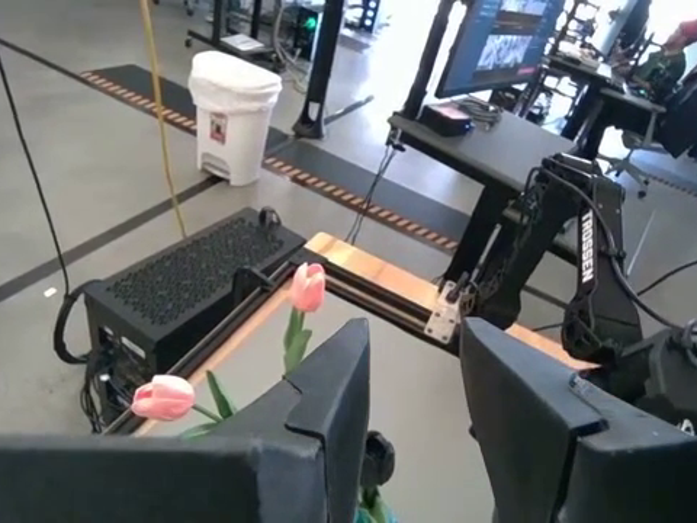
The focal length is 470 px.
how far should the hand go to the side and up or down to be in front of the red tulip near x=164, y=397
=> Approximately 16.1 cm left and 14.8 cm down.
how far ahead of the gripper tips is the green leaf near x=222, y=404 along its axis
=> 25.1 cm.
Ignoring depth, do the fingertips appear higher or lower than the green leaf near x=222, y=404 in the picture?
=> The fingertips are higher in the picture.
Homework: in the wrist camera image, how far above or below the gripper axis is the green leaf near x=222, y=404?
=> Roughly 20.1 cm down.
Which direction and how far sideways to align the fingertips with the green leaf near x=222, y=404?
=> Approximately 14.4 cm left.
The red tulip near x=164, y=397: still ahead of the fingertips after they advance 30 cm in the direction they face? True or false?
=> false
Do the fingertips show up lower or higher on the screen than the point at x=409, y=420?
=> In the picture, the fingertips appear higher than the point at x=409, y=420.
